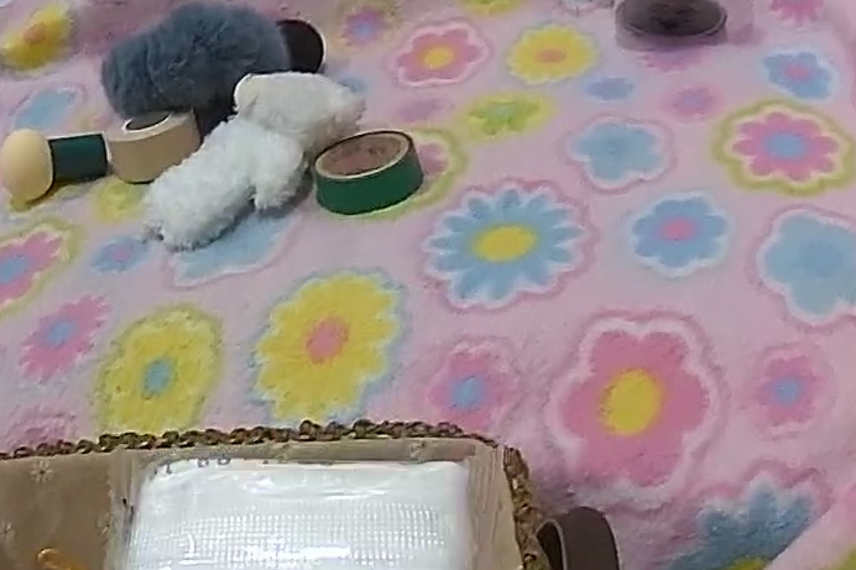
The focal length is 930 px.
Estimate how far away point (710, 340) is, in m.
0.29
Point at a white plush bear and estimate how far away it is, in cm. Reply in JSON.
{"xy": [285, 120], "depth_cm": 41.1}
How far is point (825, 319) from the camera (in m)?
0.28
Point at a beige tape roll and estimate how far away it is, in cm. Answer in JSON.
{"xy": [147, 142], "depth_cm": 46.1}
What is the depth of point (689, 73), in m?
0.42
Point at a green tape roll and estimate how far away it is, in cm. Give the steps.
Location: (375, 171)
Edges: (316, 189), (417, 156)
Size in pixels = √((417 - 316)² + (189 - 156)²) = 106 px
Real size ≈ 4.7 cm
Depth = focal length × real size / size in pixels = 930 × 4.7 / 106 = 41.2 cm
